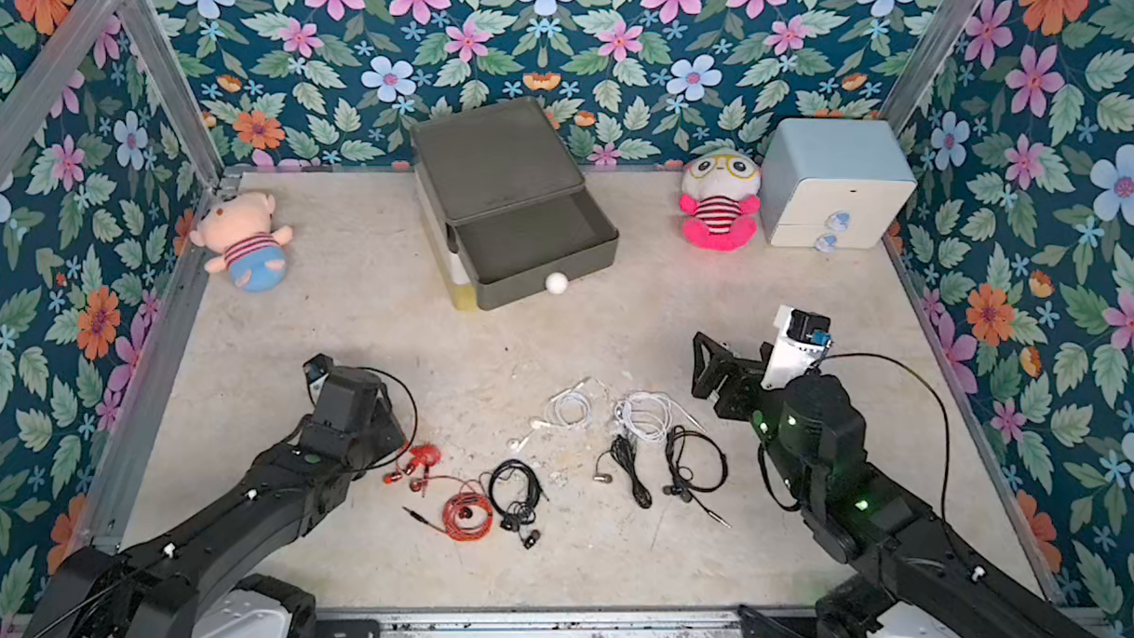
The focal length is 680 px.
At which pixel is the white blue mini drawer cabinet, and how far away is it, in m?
(825, 184), 1.008 m
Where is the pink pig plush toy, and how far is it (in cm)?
(236, 225), 105.7 cm
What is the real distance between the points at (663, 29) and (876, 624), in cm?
80.4
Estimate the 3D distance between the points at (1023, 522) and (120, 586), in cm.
104.5
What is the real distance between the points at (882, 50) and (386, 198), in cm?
84.0
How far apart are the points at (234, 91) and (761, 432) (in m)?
0.940
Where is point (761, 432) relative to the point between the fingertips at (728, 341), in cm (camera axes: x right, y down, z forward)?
-0.6, 7.5, -12.1
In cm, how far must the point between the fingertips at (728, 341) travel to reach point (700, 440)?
16.7
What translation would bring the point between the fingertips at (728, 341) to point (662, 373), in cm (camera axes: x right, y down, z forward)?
-4.5, 7.1, 15.2
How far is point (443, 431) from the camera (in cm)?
92.2
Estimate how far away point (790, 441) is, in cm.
63.4
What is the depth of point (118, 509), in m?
0.878
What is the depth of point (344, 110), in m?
1.166
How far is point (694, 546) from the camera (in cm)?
83.4
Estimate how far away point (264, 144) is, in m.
1.224
